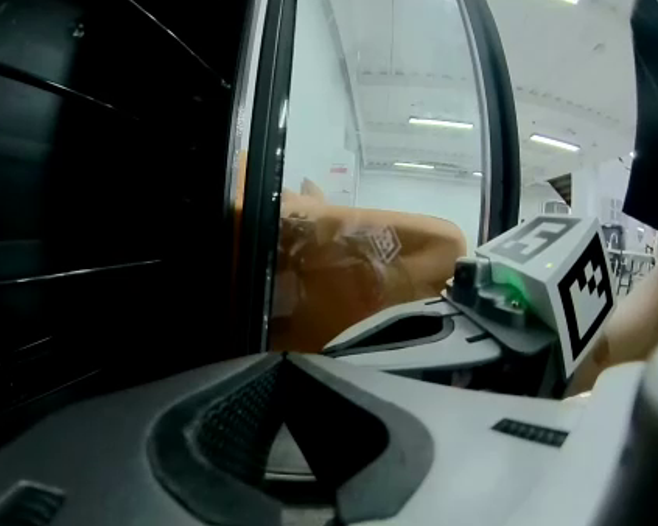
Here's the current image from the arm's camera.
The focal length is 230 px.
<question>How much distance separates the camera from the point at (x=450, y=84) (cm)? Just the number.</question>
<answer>265.4</answer>
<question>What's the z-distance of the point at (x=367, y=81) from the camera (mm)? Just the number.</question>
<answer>2805</answer>
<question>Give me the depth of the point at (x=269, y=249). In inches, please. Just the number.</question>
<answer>10.6</answer>
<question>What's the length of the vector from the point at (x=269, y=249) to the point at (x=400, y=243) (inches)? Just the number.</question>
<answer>7.4</answer>
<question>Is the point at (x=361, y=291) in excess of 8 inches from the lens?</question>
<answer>yes</answer>
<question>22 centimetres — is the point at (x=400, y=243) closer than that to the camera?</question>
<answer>no</answer>
